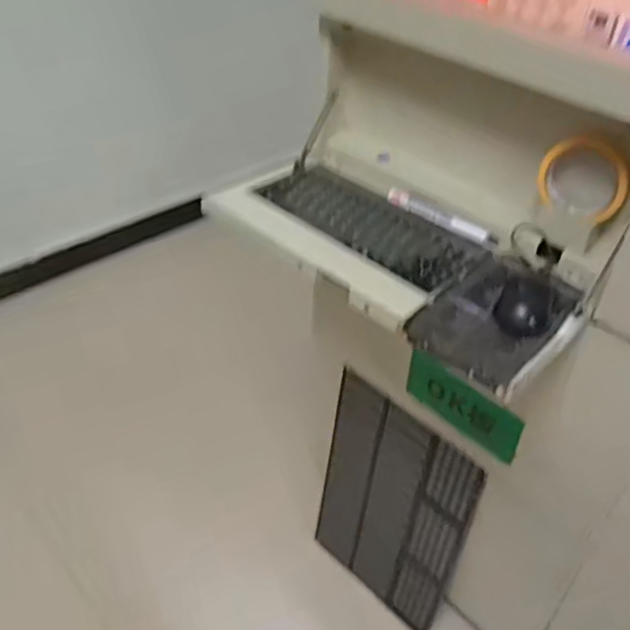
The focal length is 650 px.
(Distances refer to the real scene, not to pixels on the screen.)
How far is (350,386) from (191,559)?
67.1cm

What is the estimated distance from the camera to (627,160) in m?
0.637

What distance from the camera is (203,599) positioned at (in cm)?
146.0

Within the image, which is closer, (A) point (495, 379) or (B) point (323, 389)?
(A) point (495, 379)

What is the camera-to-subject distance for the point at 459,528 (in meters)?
1.050

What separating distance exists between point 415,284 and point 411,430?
423 mm

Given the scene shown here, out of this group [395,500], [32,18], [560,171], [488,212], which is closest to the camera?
[560,171]

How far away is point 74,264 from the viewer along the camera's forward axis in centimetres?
187.6

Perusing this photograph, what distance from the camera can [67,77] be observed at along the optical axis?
5.918ft

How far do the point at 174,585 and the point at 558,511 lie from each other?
2.963ft

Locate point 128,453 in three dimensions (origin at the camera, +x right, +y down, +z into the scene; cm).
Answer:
(-44.9, 33.4, 161.1)

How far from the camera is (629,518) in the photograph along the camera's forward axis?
2.717 ft

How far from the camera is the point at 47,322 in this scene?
1840 mm

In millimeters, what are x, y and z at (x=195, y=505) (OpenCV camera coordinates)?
(-278, 447, 1555)

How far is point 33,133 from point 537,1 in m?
1.588

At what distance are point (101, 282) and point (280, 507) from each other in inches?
33.33

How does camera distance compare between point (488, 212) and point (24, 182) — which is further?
point (24, 182)

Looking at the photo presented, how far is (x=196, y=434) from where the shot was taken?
1.637 meters

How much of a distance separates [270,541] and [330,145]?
0.965 m

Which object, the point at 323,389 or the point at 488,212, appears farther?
the point at 323,389

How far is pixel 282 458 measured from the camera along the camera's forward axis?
5.226 ft

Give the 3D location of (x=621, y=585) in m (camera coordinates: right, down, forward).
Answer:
(0.432, 0.381, 0.892)

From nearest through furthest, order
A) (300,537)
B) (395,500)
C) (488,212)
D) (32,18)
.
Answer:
(488,212) < (395,500) < (300,537) < (32,18)
